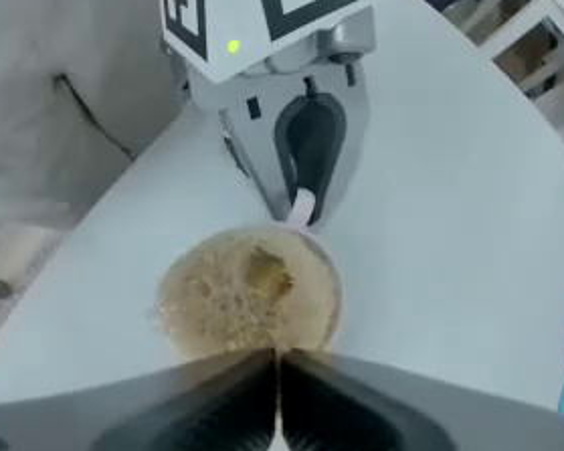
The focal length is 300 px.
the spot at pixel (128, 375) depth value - 8 inches.
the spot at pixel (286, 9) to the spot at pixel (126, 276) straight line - 8 inches.
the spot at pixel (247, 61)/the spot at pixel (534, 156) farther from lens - The spot at pixel (534, 156).
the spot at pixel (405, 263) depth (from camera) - 11 inches.
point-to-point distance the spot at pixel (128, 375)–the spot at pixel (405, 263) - 10 inches.
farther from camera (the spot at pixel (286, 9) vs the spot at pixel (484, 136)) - The spot at pixel (484, 136).
